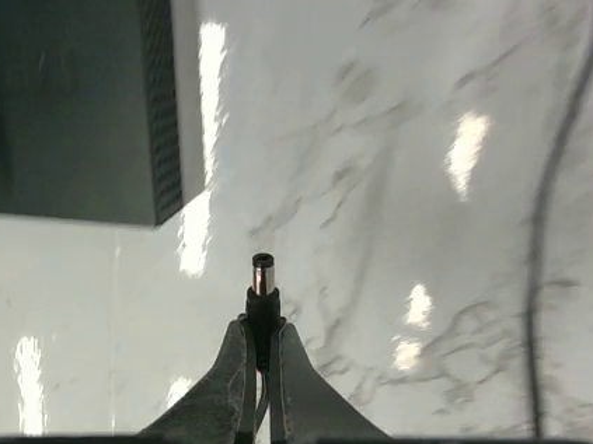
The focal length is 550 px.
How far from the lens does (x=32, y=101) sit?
171 millimetres

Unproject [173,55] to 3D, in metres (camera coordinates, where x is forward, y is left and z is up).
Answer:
(0.182, 0.041, 0.055)

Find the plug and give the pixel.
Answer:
[262,273]

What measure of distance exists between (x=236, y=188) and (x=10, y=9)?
89 mm

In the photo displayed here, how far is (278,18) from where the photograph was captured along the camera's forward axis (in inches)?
6.95

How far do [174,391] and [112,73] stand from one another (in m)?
0.135

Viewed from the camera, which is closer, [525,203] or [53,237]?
[525,203]

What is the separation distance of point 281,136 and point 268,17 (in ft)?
0.123

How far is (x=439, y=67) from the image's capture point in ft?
0.567

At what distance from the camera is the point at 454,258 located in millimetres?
191

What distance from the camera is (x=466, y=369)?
203 millimetres

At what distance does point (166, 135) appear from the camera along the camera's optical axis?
182 mm

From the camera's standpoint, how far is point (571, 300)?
0.188m

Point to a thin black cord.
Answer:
(540, 244)

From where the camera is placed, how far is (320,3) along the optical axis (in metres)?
0.173

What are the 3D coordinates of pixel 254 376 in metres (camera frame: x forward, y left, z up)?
(0.102, 0.008, -0.029)

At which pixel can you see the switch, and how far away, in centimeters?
[38,62], 16.7 centimeters

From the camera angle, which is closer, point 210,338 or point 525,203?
point 525,203

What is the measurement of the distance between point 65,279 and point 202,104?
0.317ft

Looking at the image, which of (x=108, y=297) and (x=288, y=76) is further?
(x=108, y=297)
